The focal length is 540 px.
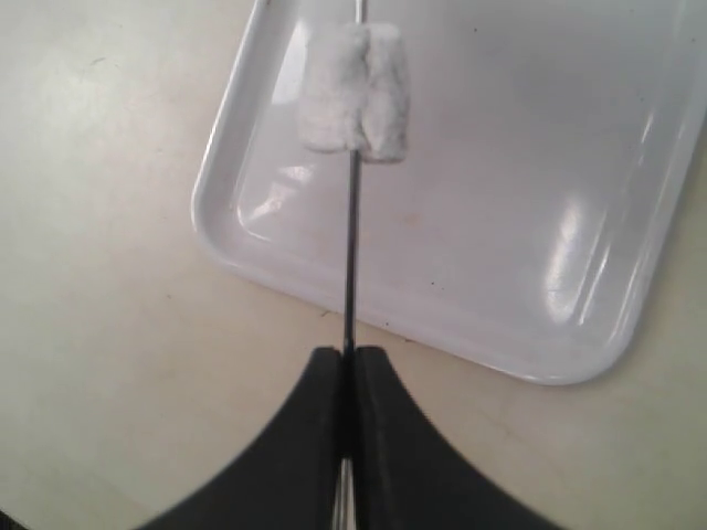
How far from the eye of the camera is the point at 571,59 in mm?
228

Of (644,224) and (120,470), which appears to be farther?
(120,470)

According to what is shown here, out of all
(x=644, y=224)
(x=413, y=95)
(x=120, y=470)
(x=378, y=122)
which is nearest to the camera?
(x=378, y=122)

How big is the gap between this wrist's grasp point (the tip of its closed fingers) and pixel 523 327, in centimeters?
12.7

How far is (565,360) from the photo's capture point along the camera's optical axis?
218mm

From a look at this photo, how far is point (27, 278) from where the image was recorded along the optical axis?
0.940 feet

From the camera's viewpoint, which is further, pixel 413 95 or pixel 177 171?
pixel 177 171

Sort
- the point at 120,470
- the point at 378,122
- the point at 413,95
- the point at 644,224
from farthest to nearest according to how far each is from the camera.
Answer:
the point at 120,470 > the point at 413,95 > the point at 644,224 > the point at 378,122

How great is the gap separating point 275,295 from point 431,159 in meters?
0.094

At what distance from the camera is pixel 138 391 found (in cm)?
26.7

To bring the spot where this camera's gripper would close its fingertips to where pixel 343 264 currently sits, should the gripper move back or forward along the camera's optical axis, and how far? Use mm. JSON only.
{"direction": "forward", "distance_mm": 126}

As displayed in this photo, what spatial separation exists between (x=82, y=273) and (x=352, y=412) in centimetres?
22.5

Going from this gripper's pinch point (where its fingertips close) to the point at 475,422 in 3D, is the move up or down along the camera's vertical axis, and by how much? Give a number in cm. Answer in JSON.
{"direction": "down", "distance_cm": 4.4}

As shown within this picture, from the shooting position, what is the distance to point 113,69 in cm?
28.3

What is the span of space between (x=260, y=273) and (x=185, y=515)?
19.3 cm

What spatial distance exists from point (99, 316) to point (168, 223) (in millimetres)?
59

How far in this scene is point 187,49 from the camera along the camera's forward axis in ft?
0.899

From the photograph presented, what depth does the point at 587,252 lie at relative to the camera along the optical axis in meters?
0.221

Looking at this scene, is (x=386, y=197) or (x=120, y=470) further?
(x=120, y=470)

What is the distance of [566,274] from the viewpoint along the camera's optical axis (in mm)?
222

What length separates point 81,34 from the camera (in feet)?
0.950

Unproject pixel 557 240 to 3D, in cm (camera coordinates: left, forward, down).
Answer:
(-8.4, 22.4, -0.1)

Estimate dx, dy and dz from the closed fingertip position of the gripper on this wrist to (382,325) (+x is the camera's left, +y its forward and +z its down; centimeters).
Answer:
(-1.4, 11.6, 0.4)

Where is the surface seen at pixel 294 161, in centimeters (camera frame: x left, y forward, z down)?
(2.7, 25.5, -3.7)

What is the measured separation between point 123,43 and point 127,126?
4.4cm

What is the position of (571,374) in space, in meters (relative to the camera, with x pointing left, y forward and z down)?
(-0.086, 0.215, 0.052)

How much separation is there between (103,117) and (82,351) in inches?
4.71
